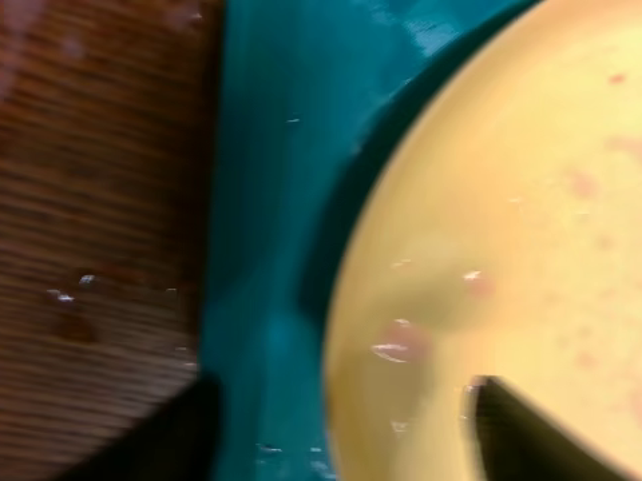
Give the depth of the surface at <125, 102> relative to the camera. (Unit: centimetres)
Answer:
Roughly 10.1 centimetres.
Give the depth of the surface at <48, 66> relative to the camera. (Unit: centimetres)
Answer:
Roughly 9.9 centimetres.
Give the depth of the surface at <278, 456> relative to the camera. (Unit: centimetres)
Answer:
Roughly 12.0 centimetres.
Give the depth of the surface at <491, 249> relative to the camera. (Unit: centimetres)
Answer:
Roughly 10.8 centimetres.
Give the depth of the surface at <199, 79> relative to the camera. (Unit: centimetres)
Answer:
Roughly 10.1 centimetres.
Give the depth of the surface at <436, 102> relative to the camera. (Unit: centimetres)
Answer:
Roughly 10.2 centimetres.
